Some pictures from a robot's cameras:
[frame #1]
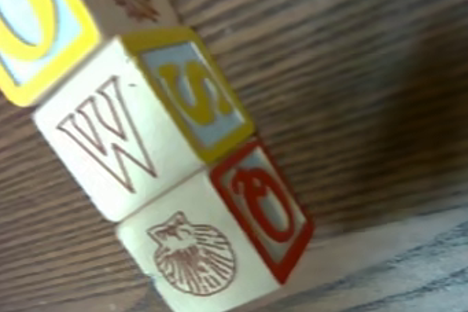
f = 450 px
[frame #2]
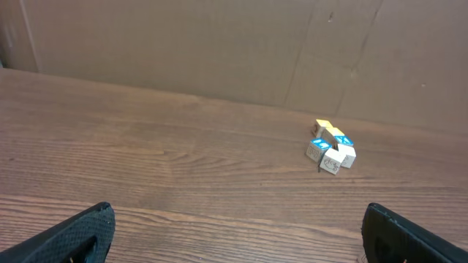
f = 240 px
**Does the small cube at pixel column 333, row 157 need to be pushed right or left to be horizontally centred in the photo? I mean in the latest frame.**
left

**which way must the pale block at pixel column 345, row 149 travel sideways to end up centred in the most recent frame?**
left

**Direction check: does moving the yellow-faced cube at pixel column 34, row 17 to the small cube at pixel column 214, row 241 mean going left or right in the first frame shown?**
right

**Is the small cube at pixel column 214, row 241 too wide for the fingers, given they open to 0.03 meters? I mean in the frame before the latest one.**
yes

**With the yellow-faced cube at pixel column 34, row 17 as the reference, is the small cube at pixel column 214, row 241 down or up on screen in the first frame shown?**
down

